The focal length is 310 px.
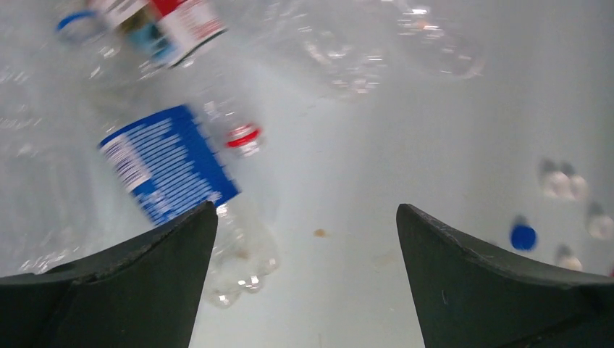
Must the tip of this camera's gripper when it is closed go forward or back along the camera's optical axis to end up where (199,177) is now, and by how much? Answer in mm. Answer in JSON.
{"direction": "forward", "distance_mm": 63}

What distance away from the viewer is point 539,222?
1.280 feet

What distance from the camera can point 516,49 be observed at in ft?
1.253

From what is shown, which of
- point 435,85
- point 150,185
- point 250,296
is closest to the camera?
point 150,185

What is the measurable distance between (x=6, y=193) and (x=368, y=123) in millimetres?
293

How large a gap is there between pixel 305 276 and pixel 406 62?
9.46 inches

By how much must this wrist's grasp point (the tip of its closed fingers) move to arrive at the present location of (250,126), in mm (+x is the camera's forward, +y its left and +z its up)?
(98, 44, 56)

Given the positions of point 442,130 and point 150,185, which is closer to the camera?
point 150,185

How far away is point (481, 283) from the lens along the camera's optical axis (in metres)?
0.081

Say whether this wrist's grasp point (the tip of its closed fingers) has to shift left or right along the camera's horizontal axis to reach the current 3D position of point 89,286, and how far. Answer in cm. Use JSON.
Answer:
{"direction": "left", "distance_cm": 4.5}

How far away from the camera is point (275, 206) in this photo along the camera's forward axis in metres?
0.279

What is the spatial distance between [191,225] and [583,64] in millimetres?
547

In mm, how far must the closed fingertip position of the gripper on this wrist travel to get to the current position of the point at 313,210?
143

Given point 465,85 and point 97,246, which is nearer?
point 97,246

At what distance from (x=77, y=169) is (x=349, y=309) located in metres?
0.261

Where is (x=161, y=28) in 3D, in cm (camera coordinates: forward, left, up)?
(19.4, 9.3, 9.1)

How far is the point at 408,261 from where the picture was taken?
0.135m

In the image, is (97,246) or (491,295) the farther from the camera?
(97,246)

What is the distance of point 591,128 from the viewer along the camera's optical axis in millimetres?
426

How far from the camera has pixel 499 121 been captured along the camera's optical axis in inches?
14.56

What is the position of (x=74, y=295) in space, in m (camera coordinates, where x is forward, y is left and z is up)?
(0.063, 0.048, -0.025)

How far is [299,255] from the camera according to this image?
0.937 feet

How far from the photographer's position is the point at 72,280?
0.063 metres

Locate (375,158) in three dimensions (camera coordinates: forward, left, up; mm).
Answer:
(313, -67, 16)

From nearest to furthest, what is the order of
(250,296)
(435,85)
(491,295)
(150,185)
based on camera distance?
(491,295), (150,185), (250,296), (435,85)

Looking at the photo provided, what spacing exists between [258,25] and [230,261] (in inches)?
8.00

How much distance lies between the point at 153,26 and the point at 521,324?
0.229 meters
